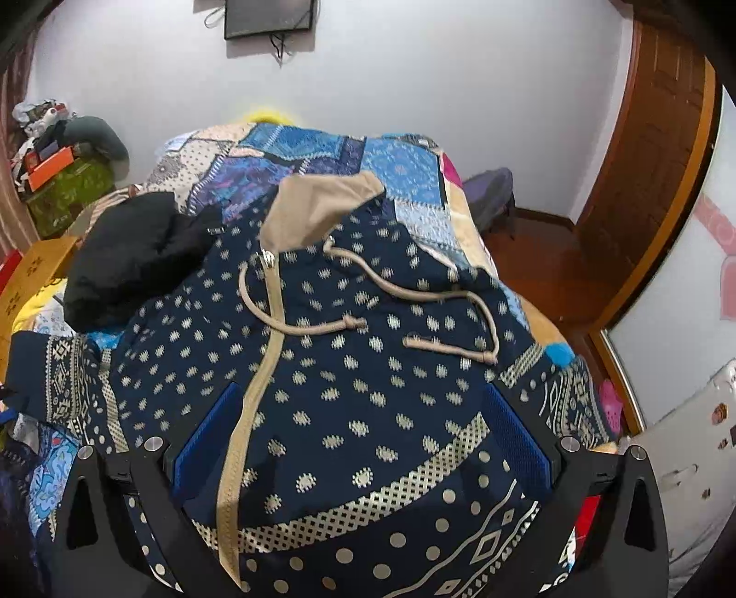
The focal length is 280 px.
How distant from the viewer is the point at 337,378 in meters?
0.198

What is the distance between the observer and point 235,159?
20.30 inches

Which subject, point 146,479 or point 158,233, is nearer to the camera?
point 146,479

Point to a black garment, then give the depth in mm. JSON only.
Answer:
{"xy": [134, 258], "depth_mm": 249}

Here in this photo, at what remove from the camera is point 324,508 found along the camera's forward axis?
0.369 feet

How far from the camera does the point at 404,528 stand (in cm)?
10.4

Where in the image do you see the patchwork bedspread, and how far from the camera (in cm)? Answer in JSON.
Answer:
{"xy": [322, 152], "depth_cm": 56.6}

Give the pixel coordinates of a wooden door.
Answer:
[663, 152]

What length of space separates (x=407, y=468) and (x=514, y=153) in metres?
1.763

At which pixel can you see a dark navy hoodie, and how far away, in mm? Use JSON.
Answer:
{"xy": [368, 368], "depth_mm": 210}

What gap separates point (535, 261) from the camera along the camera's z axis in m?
1.328

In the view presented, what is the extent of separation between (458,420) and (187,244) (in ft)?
1.049

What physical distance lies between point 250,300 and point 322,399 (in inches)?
4.82

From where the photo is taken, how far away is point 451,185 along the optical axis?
2.082 feet

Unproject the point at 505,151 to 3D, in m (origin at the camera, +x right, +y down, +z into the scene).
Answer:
(0.839, -0.882, 1.307)

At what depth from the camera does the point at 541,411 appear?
0.590ft

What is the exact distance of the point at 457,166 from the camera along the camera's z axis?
1.395m

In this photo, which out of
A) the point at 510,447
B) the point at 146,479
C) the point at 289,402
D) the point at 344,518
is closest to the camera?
the point at 146,479

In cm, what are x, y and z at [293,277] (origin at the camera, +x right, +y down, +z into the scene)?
(-6.1, -2.5, 25.5)

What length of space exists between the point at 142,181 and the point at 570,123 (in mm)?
2595

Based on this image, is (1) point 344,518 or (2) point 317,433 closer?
(1) point 344,518

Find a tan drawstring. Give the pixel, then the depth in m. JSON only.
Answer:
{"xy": [414, 294], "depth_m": 0.232}
